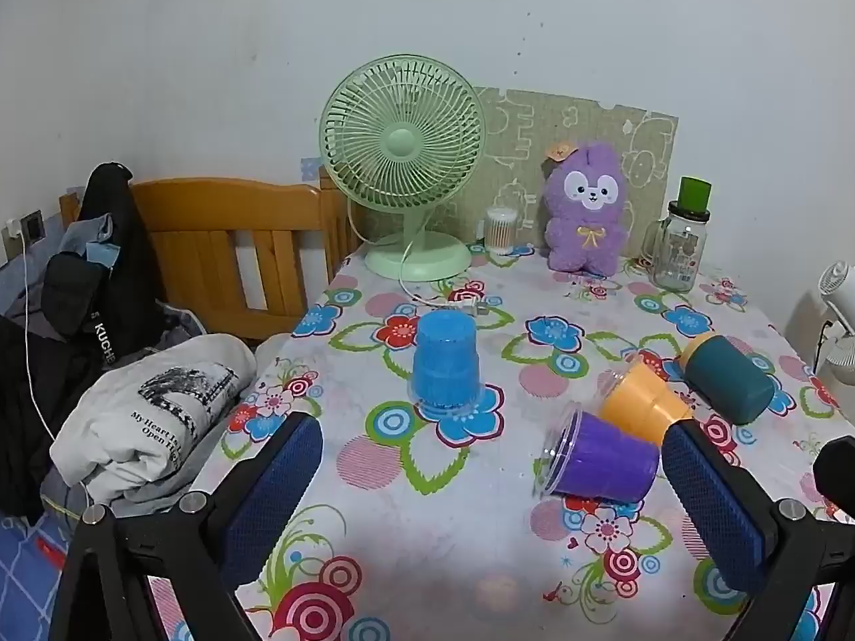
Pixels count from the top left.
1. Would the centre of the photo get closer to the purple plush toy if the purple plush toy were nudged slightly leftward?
yes
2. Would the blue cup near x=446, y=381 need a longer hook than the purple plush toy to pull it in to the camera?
no
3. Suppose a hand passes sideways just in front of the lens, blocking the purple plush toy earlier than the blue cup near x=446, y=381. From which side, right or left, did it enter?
right
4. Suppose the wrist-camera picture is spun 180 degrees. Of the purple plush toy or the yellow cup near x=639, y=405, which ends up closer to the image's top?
the yellow cup
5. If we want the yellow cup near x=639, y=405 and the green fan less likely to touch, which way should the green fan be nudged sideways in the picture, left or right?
left
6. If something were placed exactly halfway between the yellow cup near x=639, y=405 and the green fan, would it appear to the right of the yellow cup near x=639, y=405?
no
